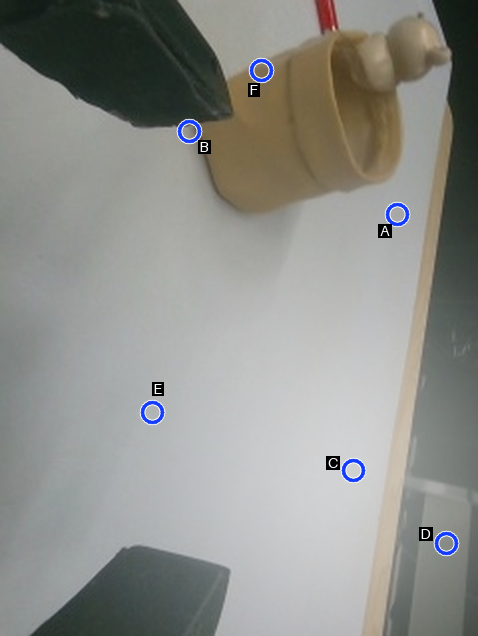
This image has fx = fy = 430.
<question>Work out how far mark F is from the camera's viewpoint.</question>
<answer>That's 18.4 centimetres.</answer>
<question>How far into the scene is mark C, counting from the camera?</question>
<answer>Estimated at 33.3 centimetres.</answer>
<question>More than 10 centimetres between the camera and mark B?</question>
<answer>Yes</answer>
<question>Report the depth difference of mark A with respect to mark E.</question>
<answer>About 22.2 centimetres further away.</answer>
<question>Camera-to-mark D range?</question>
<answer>It's about 147.6 centimetres away.</answer>
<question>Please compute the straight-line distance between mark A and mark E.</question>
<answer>Close to 32.6 centimetres.</answer>
